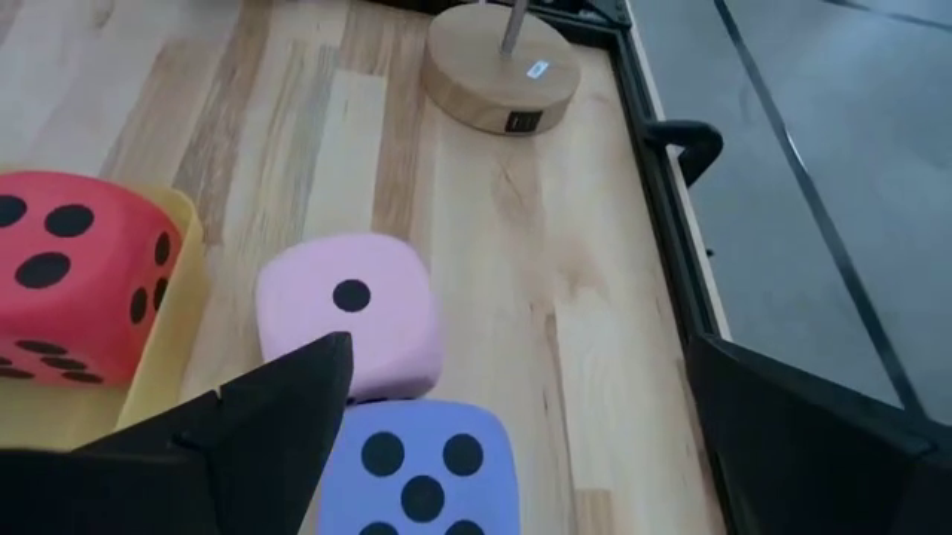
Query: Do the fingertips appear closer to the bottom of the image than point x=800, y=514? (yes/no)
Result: no
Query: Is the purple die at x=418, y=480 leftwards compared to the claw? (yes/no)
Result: yes
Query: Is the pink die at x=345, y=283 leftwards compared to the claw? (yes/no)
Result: yes
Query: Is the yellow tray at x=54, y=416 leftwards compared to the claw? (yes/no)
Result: yes
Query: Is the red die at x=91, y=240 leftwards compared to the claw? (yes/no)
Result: yes
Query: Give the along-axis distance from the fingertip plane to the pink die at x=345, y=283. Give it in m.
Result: 0.113
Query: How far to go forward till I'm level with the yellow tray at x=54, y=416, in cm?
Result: 10.1
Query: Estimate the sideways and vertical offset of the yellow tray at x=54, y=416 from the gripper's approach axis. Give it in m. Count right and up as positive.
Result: (-0.222, -0.098)
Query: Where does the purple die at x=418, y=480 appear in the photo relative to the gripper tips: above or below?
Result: below
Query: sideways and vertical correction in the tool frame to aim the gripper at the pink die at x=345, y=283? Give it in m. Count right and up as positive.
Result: (-0.072, -0.030)
